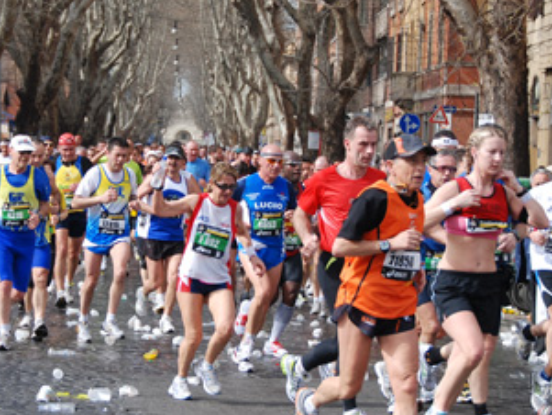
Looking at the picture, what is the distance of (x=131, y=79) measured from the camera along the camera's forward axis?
2675 inches

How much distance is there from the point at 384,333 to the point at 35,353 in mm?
4791

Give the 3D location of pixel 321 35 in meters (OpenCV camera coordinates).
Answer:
(1.19, -4.48, 34.10)

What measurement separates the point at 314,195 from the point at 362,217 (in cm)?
192

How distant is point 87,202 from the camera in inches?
445

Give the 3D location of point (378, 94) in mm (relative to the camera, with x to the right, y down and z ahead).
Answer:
(4670, -5137, 59614)

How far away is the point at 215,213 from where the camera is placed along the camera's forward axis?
9.23 metres

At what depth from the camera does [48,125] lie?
46300mm

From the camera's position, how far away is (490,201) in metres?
7.48

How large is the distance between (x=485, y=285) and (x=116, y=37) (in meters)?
42.9

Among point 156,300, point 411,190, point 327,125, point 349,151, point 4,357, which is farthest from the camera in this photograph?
point 327,125

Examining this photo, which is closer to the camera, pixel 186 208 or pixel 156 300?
pixel 186 208

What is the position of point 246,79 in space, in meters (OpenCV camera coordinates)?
(-1.15, -4.98, 50.96)

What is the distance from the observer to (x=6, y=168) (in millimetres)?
11178

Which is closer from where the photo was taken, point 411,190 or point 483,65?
point 411,190

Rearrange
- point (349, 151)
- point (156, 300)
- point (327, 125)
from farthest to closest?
point (327, 125) > point (156, 300) > point (349, 151)

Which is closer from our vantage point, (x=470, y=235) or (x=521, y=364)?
(x=470, y=235)

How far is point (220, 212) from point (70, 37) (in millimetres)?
27819

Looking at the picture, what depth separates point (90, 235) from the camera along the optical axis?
1195cm

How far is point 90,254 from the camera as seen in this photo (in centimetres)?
1200

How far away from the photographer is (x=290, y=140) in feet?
135

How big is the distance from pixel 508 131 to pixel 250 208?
570cm

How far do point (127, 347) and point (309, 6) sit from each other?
21.7 meters
